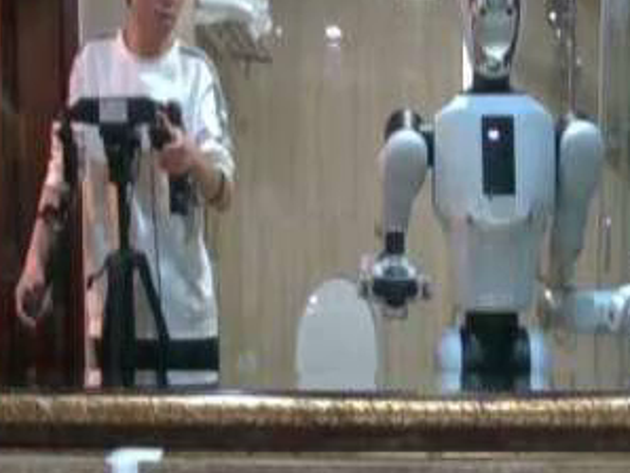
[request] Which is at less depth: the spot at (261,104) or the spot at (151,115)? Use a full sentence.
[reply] Between the spot at (261,104) and the spot at (151,115), the one closer to the camera is the spot at (151,115).
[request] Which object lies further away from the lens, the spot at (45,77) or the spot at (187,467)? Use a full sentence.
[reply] Of the spot at (45,77) and the spot at (187,467), the one with the larger depth is the spot at (45,77).
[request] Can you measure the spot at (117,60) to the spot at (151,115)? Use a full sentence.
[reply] The estimated distance from the spot at (151,115) to the spot at (117,60) is 0.25 m.
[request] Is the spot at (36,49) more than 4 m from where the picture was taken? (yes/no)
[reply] no
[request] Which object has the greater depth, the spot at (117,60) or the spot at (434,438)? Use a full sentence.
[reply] Of the spot at (117,60) and the spot at (434,438), the one sitting further away is the spot at (117,60).
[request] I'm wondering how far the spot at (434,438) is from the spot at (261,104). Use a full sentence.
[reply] Taking depth into account, the spot at (261,104) and the spot at (434,438) are 2.69 m apart.
